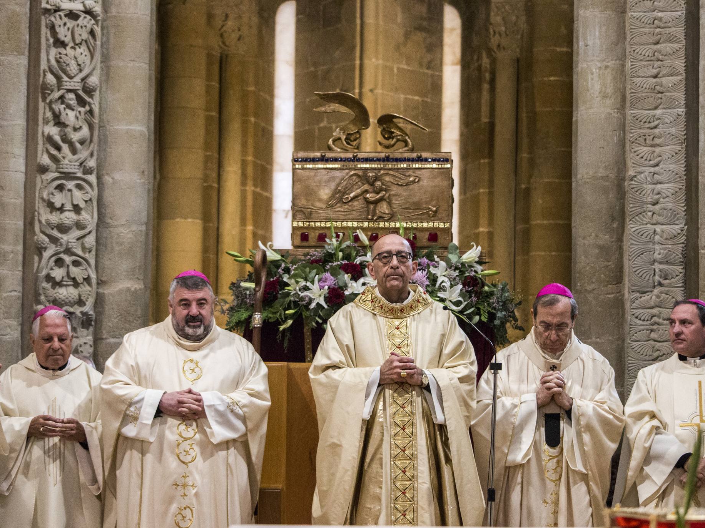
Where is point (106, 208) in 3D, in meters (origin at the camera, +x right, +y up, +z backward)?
(-1.88, 0.43, -8.44)

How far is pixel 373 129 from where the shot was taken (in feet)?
40.3

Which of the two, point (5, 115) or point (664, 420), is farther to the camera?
point (5, 115)

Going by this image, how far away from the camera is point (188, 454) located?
6.03 m

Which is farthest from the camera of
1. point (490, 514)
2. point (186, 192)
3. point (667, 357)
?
point (186, 192)

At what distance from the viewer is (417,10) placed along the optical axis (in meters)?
13.0

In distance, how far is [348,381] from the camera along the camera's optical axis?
5984mm

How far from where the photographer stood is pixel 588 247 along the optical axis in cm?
836

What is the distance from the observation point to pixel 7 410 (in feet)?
20.8

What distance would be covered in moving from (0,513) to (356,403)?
207 cm

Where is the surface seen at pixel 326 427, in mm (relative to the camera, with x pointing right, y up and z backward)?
(-142, -891, -6027)

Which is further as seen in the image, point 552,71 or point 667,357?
point 552,71

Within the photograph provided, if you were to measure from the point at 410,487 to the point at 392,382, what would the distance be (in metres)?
0.57

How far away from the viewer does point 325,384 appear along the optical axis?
605 centimetres

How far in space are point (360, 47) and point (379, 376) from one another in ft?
24.4

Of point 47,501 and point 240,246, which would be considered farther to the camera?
point 240,246

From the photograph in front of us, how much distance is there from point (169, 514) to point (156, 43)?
740 cm

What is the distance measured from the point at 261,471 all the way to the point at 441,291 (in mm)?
1686

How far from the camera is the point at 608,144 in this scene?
331 inches

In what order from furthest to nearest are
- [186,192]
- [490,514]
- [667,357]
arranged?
[186,192], [667,357], [490,514]

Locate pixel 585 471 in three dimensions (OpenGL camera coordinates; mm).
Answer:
(1273, -1134, -6025)

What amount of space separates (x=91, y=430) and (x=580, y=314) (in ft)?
12.7

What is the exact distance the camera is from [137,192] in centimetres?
851
